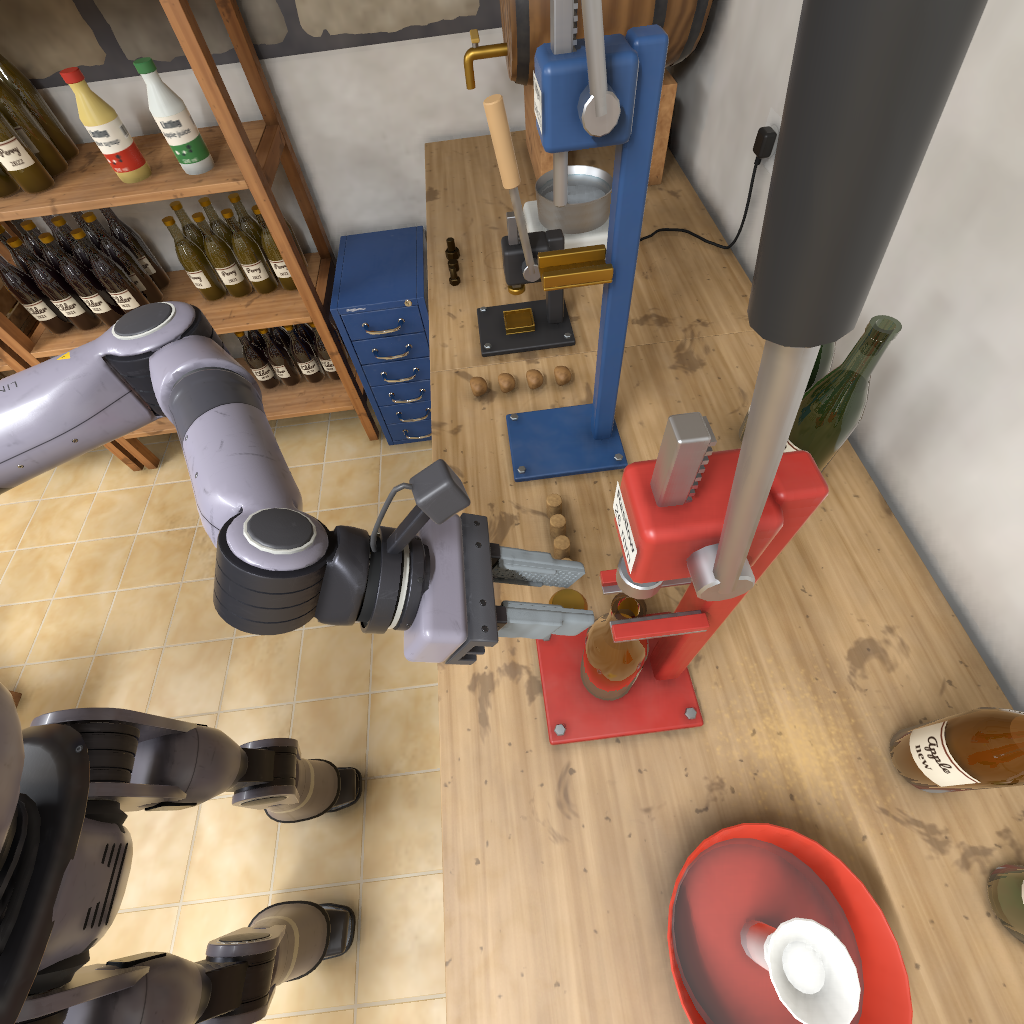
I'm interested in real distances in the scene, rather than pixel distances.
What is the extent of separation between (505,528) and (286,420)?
5.588ft

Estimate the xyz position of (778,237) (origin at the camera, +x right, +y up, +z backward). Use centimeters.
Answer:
(5.7, 5.9, -10.8)

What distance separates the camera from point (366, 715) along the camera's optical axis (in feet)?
4.739

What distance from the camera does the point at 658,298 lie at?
3.300 feet

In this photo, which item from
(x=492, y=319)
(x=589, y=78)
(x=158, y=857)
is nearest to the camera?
(x=589, y=78)

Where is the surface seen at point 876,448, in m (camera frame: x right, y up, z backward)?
(0.544, 0.095, -0.746)

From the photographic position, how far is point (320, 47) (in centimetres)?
128.8

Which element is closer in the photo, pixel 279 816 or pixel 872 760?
pixel 872 760

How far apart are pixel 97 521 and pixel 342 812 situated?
57.90 inches

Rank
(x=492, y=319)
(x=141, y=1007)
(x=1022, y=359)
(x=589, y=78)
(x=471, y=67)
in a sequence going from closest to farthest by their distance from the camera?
(x=589, y=78), (x=1022, y=359), (x=141, y=1007), (x=492, y=319), (x=471, y=67)

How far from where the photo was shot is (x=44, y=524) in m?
1.903

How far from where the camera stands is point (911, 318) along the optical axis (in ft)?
2.147

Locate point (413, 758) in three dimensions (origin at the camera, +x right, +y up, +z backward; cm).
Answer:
(-27.1, -67.8, -137.5)

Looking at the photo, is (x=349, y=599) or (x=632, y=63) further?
(x=632, y=63)

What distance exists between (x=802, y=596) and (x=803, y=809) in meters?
0.251

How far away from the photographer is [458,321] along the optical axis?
39.88 inches

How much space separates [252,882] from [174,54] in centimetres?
210.0

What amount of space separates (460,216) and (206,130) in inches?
31.49

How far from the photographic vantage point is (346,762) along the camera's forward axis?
138.2 cm

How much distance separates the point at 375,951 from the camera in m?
1.162

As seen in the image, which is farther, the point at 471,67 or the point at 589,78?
the point at 471,67

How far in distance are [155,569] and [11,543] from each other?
62.9 centimetres

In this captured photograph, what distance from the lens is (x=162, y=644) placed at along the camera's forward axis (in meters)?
1.607
